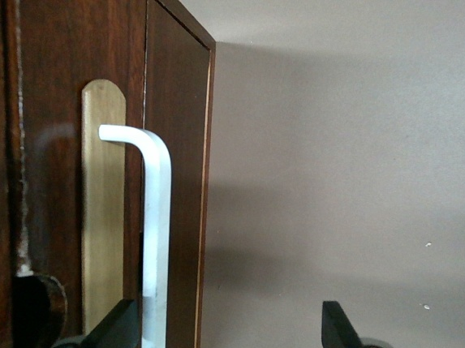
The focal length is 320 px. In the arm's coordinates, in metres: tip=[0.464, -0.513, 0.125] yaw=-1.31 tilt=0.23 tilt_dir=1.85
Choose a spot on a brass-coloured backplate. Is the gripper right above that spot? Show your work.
Brass-coloured backplate: at (103, 203)
Going straight down, the gripper lands at: (271, 251)
Gap right in the picture ~ -0.057 m
Gap up in the picture ~ 0.063 m
Picture right, in the arm's axes = (cos(yaw), sin(yaw)) = (cos(-1.31), sin(-1.31)) = (0.258, -0.966)
Picture up, in the arm's axes = (-sin(yaw), cos(yaw)) = (0.966, 0.258)
Move = gap right * picture right + gap up * picture up = -0.057 * (0.258, -0.966) + 0.063 * (0.966, 0.258) = (0.046, 0.071) m
Goal = tip + move = (0.464, -0.513) + (0.046, 0.071) = (0.510, -0.442) m
Length of the move = sqrt(0.046**2 + 0.071**2) = 0.085 m
Lined up (within 0.02 m)? 0.085 >= 0.02, so no
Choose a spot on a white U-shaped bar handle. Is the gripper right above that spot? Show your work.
White U-shaped bar handle: at (156, 243)
Going straight down, the gripper lands at: (271, 251)
Gap right in the picture ~ -0.028 m
Gap up in the picture ~ 0.044 m
Picture right, in the arm's axes = (cos(yaw), sin(yaw)) = (cos(-1.31), sin(-1.31)) = (0.258, -0.966)
Picture up, in the arm's axes = (-sin(yaw), cos(yaw)) = (0.966, 0.258)
Move = gap right * picture right + gap up * picture up = -0.028 * (0.258, -0.966) + 0.044 * (0.966, 0.258) = (0.035, 0.038) m
Goal = tip + move = (0.464, -0.513) + (0.035, 0.038) = (0.499, -0.475) m
Length of the move = sqrt(0.035**2 + 0.038**2) = 0.052 m
Lined up (within 0.02 m)? 0.052 >= 0.02, so no
